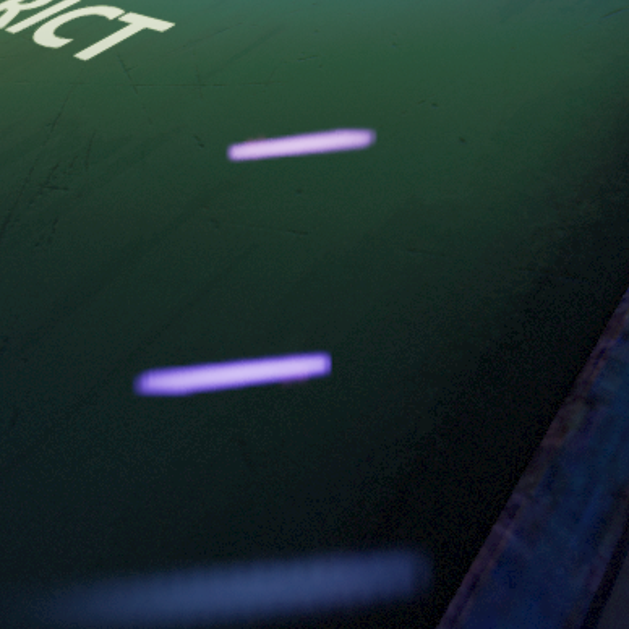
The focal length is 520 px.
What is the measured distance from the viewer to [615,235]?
4.12 ft

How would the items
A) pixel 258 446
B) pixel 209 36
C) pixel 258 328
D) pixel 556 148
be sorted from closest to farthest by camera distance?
pixel 258 446
pixel 258 328
pixel 556 148
pixel 209 36

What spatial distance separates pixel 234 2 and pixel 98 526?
237 centimetres

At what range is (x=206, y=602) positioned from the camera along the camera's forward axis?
2.97 feet

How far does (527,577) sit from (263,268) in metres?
0.83

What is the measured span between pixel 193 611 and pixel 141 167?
4.14ft

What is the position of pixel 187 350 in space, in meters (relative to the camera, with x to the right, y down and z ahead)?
(-0.29, 0.08, 1.19)

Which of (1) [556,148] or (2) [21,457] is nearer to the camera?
(2) [21,457]

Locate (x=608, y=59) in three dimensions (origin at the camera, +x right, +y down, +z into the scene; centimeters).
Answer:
(96, -85, 168)

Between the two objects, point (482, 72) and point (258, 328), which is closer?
point (258, 328)

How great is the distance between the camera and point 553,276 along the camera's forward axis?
47.5 inches

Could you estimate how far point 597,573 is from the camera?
0.75m

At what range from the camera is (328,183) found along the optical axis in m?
1.47

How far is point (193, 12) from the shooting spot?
2.35 m

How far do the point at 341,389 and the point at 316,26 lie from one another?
1.70 meters

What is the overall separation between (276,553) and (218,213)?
89cm

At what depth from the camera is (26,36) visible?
7.98ft

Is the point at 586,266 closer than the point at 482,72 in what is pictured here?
Yes

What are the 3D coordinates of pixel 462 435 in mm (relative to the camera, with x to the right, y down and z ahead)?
(267, 212, 1022)

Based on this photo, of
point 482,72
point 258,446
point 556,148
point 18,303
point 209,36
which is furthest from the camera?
point 209,36

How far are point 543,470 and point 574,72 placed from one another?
1408 millimetres

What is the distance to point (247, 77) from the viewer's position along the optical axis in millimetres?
1899

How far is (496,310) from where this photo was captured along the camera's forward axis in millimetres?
1169
